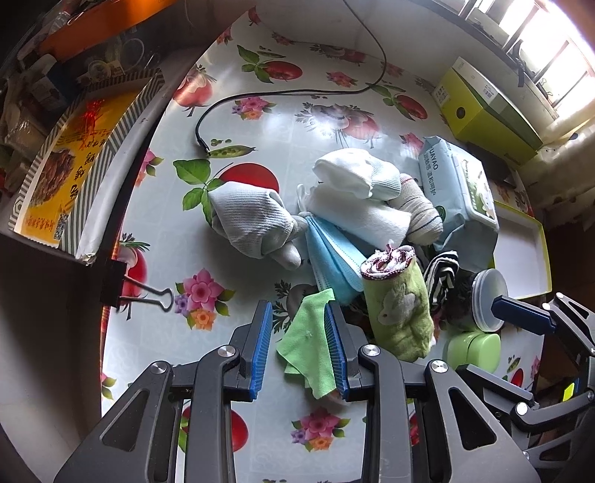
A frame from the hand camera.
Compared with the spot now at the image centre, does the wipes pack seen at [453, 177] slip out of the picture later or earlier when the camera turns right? later
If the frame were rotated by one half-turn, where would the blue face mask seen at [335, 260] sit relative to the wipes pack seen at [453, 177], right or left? right
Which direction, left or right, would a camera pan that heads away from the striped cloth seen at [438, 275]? left
